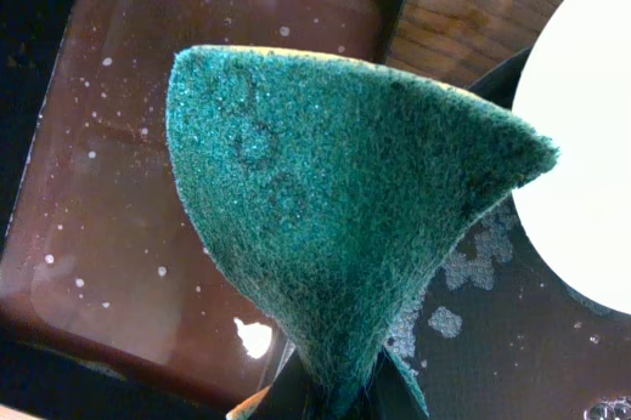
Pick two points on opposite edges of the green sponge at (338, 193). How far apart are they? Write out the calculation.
True size ≈ 6.0 cm
Opposite edges: (176, 58), (433, 272)
Size in the image = √((433 - 176)² + (272 - 58)²) = 334 px
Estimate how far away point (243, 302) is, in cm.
22.7
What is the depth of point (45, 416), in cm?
19.8
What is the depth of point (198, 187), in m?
0.073
